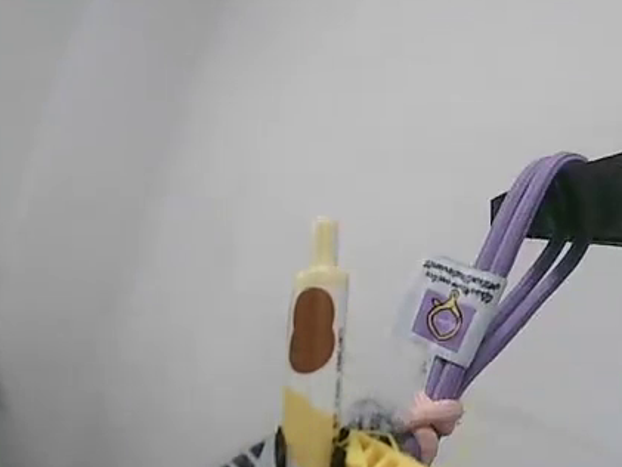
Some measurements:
For this image, determine the depth of pixel (92, 92). Round it. Write numbers in words.
one hundred seventy-eight centimetres
Please report the distance between the lens and pixel (74, 349). Round it. Write numbers in words.
one hundred seventy-three centimetres
distance from pixel (212, 93) to pixel (368, 249)? Round it. Write numbers in words.
seventy-four centimetres
Answer this for the image: pixel (265, 408) closer to the camera than pixel (448, 219)? Answer yes or no.
no
is the camera less than 100 centimetres away from pixel (65, 102)
Answer yes or no.
no
How far does pixel (368, 249) lie from the point of view of this shot? Round it. Write numbers in words.
one hundred eight centimetres
Range to pixel (212, 93)? Round it. Write numbers in words.
one hundred sixty-four centimetres
